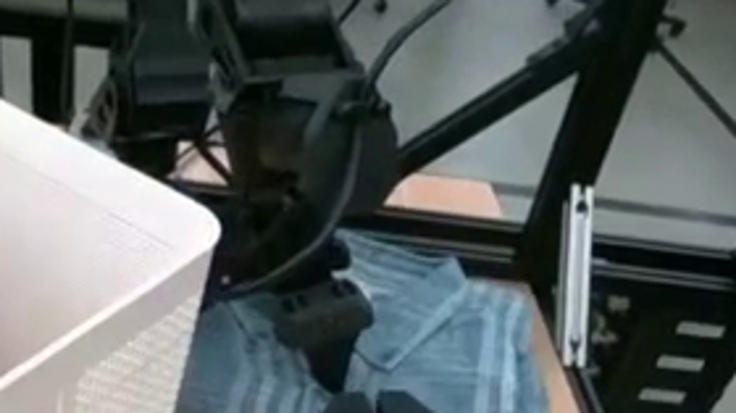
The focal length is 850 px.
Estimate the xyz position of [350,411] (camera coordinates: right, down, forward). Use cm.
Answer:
(-0.2, 2.4, 9.7)

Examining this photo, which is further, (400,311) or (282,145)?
(400,311)

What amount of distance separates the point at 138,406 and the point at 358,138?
197mm

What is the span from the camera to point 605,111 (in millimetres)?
731

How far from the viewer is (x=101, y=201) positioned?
0.415 meters

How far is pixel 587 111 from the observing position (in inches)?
28.76

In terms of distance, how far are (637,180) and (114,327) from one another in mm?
3255

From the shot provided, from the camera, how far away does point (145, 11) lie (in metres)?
0.651

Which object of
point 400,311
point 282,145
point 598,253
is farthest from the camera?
point 598,253

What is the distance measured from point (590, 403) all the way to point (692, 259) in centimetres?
26.6

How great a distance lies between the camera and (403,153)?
73.7 centimetres

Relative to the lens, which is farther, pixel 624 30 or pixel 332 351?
pixel 624 30

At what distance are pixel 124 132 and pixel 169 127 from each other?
0.036 m

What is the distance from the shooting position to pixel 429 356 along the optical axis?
1.949ft

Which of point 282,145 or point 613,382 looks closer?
point 282,145

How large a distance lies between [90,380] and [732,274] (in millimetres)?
707

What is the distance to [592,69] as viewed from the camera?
71.7 centimetres

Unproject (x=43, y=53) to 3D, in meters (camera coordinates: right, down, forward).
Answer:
(-0.401, -0.188, 1.032)

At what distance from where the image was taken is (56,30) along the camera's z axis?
3.308 feet

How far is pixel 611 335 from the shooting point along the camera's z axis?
0.859 metres

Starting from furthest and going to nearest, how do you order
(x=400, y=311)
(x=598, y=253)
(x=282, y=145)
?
(x=598, y=253)
(x=400, y=311)
(x=282, y=145)

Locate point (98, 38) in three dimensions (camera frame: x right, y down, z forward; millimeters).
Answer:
(-325, -201, 1015)

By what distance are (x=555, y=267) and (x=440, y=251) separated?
4.09 inches
